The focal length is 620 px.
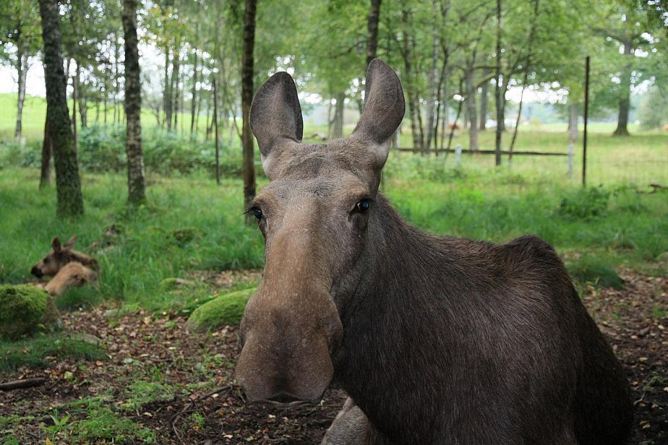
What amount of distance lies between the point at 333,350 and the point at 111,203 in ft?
40.9

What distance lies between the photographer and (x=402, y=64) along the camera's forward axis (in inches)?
1155

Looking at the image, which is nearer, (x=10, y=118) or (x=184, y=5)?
(x=184, y=5)

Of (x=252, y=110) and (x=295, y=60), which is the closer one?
(x=252, y=110)

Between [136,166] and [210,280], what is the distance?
5.71m

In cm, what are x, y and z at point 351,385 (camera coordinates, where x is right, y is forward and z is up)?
(8, 280, -73)

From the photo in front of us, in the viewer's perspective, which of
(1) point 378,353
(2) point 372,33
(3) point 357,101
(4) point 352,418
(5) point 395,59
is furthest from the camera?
(3) point 357,101

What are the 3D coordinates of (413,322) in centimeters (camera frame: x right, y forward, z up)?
(37, 288, -46)

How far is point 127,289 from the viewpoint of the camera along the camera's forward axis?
754 cm

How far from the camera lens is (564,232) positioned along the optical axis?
10.0 metres

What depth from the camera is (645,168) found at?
2209 centimetres

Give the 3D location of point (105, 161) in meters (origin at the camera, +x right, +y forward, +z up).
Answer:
(-8.27, 22.56, 2.20)

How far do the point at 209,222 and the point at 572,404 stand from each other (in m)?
8.62

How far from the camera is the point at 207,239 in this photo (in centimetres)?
944

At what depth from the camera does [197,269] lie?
8625 mm

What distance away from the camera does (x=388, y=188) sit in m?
16.5

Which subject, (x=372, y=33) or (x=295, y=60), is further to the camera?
(x=295, y=60)

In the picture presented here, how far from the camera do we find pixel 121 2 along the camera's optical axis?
2036 cm

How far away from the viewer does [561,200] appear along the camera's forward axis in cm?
1254

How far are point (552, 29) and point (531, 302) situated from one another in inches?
945

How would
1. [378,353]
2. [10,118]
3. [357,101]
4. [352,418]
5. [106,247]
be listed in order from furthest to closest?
1. [10,118]
2. [357,101]
3. [106,247]
4. [352,418]
5. [378,353]

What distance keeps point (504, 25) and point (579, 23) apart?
3132 millimetres

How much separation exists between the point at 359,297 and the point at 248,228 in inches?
294
